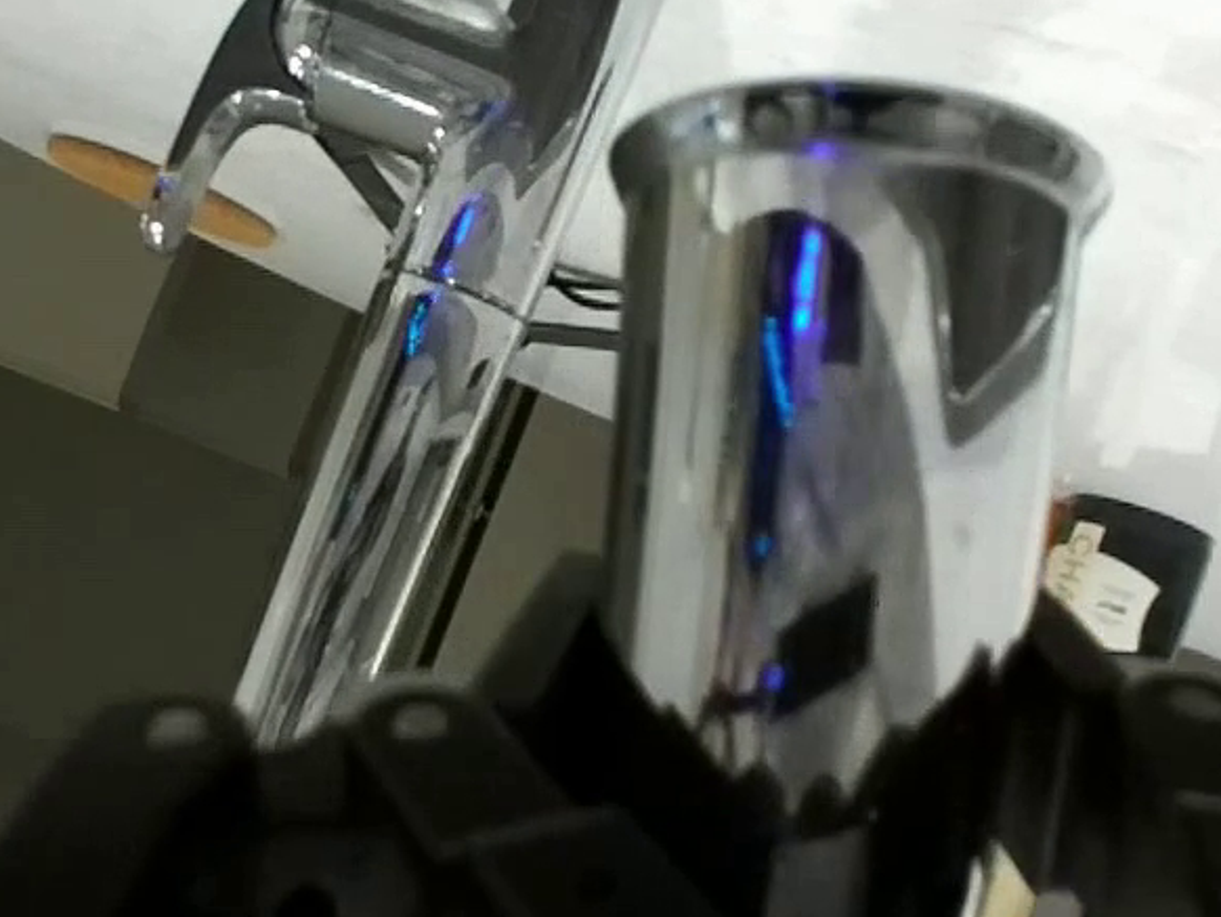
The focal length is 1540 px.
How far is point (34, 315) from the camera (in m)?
4.89
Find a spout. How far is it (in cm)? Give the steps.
Location: (852, 215)
Edges: (852, 790), (860, 85)
Apparent size = √((860 − 852)² + (790 − 85)²) = 705 px
True size ≈ 6.0 cm
Depth = focal length × true size / apparent size = 1540 × 6.0 / 705 = 13.1 cm
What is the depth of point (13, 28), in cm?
86.9
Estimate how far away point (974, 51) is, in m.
0.41
